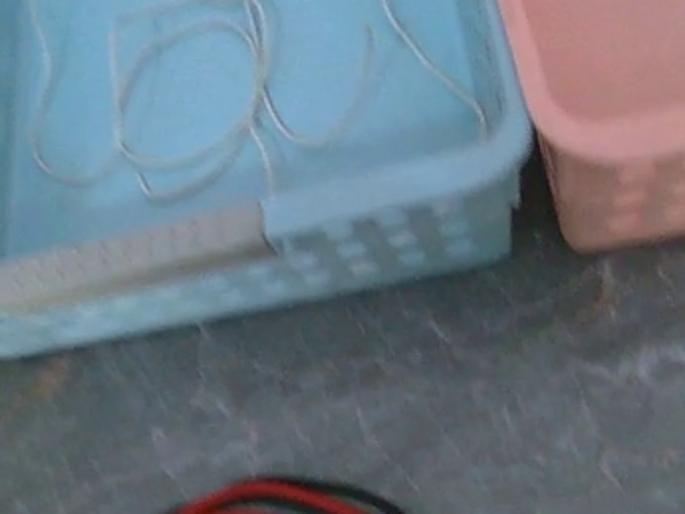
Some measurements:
### Which is further into the scene, pixel (x=684, y=116) or pixel (x=48, y=473)?
1: pixel (x=684, y=116) 2: pixel (x=48, y=473)
2

### From the viewpoint of this shot, is pixel (x=126, y=427) under 60 centimetres away?
1: No 2: Yes
2

### Which sits in front relative to the camera, pixel (x=157, y=306) or pixel (x=221, y=60)?
1: pixel (x=157, y=306) 2: pixel (x=221, y=60)
1

### i need the depth for pixel (x=664, y=449)
1: 22 centimetres 2: 13 centimetres 3: 62 centimetres 4: 37 centimetres
1

### How far is pixel (x=453, y=503) from where the picture was taken?
1: 86 centimetres 2: 23 centimetres 3: 44 centimetres
2

### Distance from pixel (x=48, y=473) to pixel (x=221, y=60)?
1: 8 centimetres 2: 17 centimetres
2

